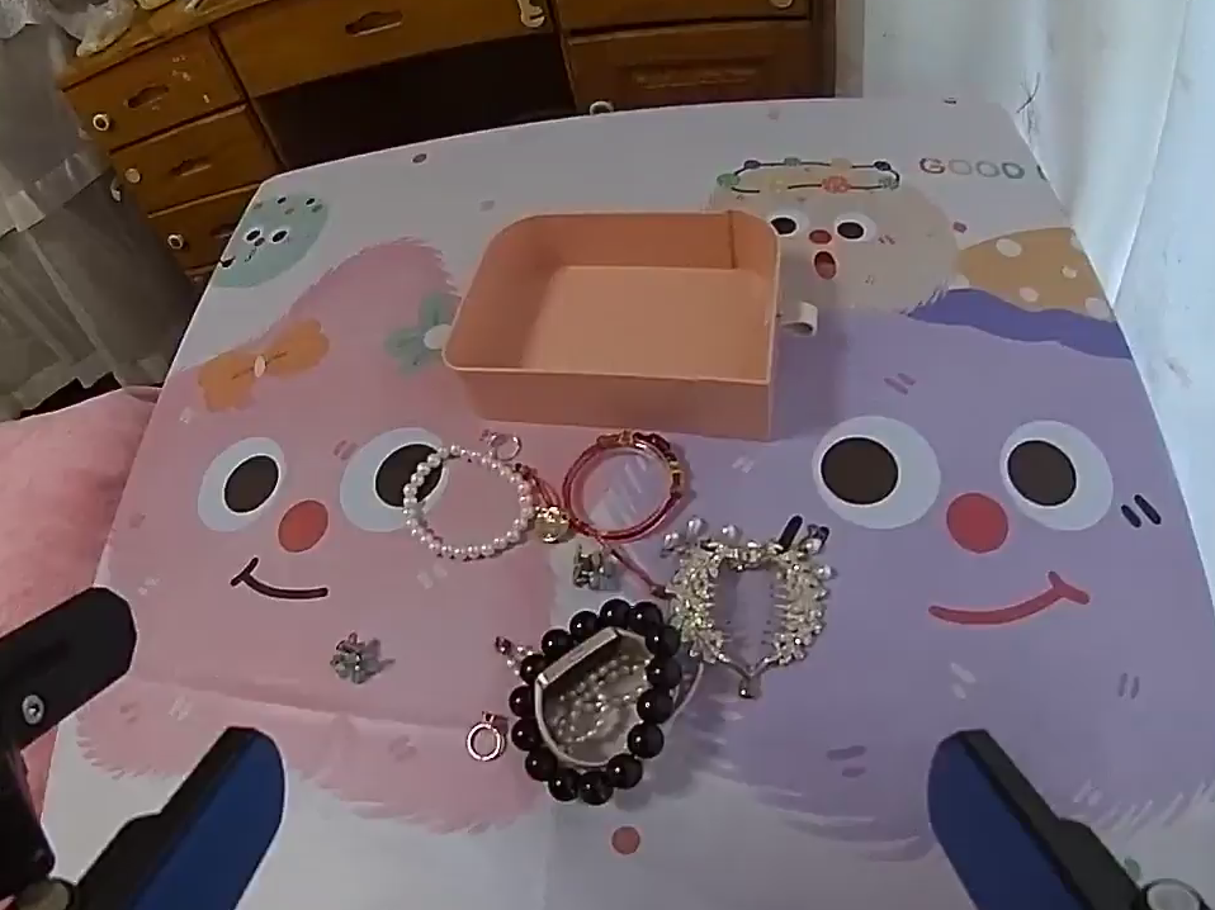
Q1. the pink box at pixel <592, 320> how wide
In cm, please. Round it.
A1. That'd be about 18 cm.

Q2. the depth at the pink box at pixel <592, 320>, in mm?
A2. It's about 464 mm away.

